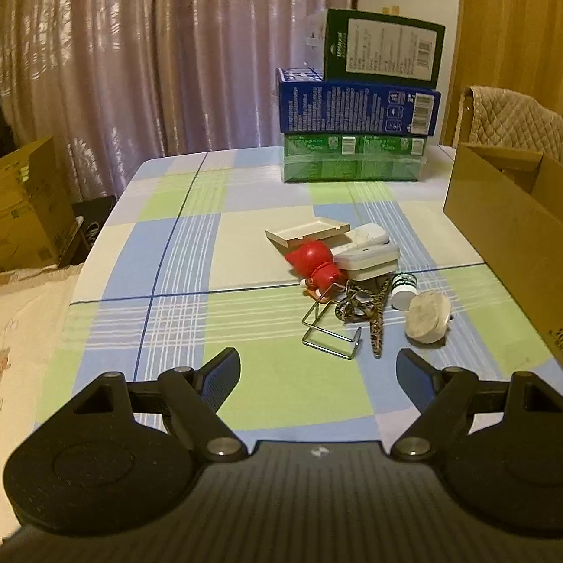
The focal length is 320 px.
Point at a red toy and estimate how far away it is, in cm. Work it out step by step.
Location: (313, 260)
Edges: (302, 277), (333, 257)
Span in the image = sqrt((333 - 302)^2 + (277 - 257)^2) = 37 px
Physical span: about 4.1 cm
Distance = focal length * physical span / span in the image = 320 * 4.1 / 37 = 35.5 cm
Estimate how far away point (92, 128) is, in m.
1.151
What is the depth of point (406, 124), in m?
0.511
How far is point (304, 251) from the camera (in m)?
0.363
